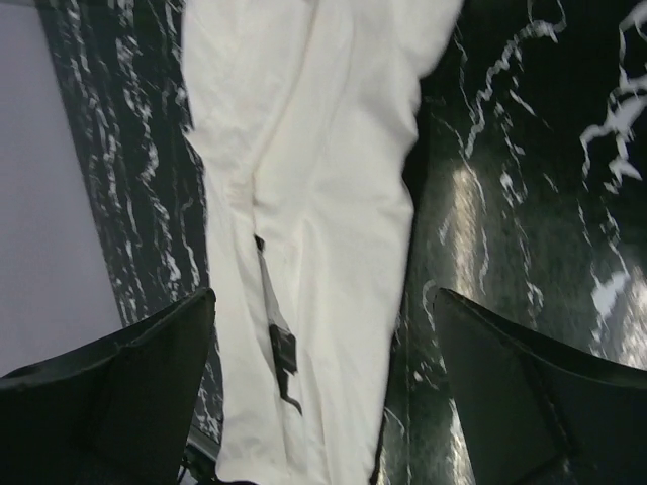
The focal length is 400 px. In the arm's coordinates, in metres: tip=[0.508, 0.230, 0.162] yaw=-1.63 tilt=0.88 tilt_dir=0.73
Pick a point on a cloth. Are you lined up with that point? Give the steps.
Cloth: at (304, 90)
Spot straight below the gripper: (473, 224)
Offset right in the image ≈ -0.132 m
Offset up in the image ≈ 0.088 m
Image right, in the arm's axes = (cos(yaw), sin(yaw)) = (cos(-1.63), sin(-1.63)) = (-0.059, -0.998)
Image up, in the arm's axes = (-sin(yaw), cos(yaw)) = (0.998, -0.059)
Move = offset right · image right + offset up · image up = -0.132 · (-0.059, -0.998) + 0.088 · (0.998, -0.059) = (0.096, 0.127) m
Target = tip + move = (0.508, 0.230) + (0.096, 0.127) = (0.604, 0.357) m
Length of the move = √(0.096² + 0.127²) = 0.159 m
Lined up (within 0.02 m)? 0.159 ≥ 0.02, so no
